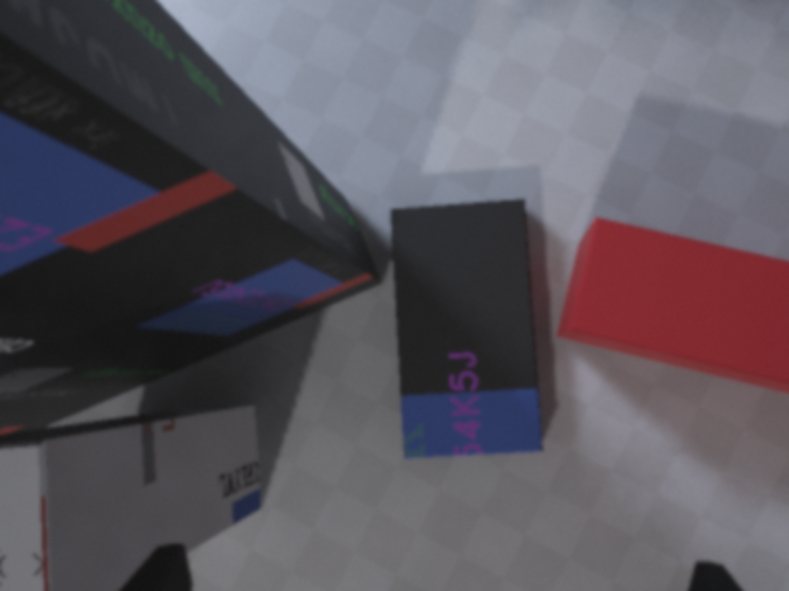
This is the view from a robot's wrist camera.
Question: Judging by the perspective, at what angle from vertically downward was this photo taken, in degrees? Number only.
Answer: 9

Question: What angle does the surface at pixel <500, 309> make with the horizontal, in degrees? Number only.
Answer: 0

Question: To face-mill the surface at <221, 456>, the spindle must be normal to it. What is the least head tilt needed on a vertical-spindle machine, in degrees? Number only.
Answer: 90

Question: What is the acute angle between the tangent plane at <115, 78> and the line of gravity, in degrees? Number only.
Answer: 0

